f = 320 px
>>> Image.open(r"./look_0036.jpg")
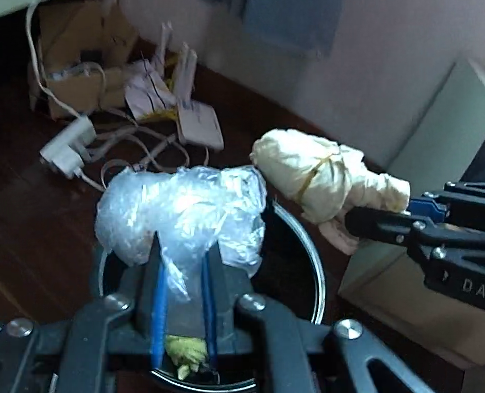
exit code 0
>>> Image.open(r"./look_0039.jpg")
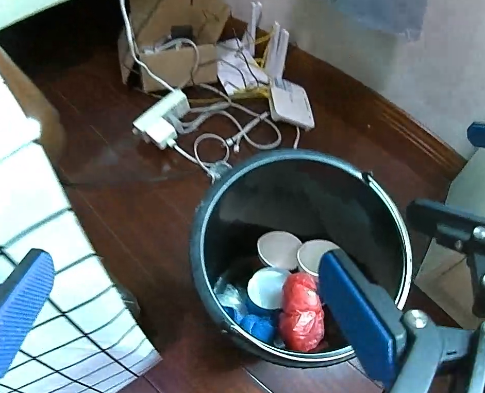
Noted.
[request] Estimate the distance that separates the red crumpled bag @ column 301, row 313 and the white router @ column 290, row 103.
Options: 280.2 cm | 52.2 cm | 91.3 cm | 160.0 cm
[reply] 52.2 cm
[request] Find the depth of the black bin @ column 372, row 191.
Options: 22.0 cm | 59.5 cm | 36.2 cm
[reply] 36.2 cm
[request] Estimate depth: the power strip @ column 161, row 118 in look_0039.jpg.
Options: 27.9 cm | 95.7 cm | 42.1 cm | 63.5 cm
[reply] 63.5 cm
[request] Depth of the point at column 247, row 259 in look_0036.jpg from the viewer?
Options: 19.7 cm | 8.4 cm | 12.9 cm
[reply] 12.9 cm
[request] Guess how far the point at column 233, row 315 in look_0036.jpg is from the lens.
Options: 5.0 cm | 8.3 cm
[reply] 8.3 cm
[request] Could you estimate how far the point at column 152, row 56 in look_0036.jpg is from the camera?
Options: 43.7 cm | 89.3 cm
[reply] 89.3 cm
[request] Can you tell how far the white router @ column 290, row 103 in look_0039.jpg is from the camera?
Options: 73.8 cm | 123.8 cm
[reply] 73.8 cm
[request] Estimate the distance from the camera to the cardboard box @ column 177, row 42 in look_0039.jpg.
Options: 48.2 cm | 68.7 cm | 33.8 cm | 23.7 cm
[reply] 68.7 cm
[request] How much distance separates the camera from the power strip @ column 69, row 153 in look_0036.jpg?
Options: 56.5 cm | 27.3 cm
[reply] 56.5 cm
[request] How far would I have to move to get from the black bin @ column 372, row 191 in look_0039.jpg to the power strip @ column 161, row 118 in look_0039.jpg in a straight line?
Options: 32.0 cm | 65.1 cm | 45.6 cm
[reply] 45.6 cm
